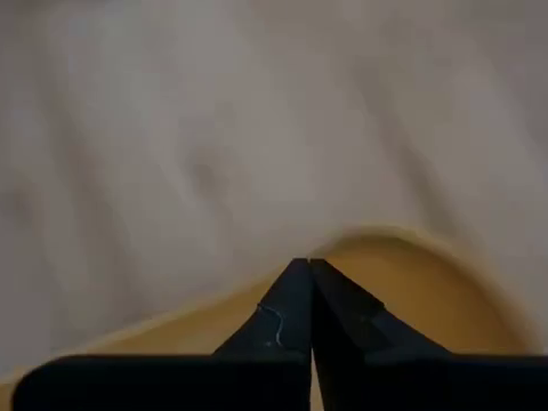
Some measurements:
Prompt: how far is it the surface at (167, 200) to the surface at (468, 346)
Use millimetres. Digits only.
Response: 145

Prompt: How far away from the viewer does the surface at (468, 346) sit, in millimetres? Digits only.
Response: 153

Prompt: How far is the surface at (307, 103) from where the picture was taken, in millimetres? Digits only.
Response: 169

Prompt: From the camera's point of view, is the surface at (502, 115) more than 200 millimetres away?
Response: No

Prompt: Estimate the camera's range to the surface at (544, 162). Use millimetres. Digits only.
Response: 157

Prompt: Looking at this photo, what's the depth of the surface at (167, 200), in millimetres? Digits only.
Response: 171

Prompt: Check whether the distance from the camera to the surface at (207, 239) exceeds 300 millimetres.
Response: No

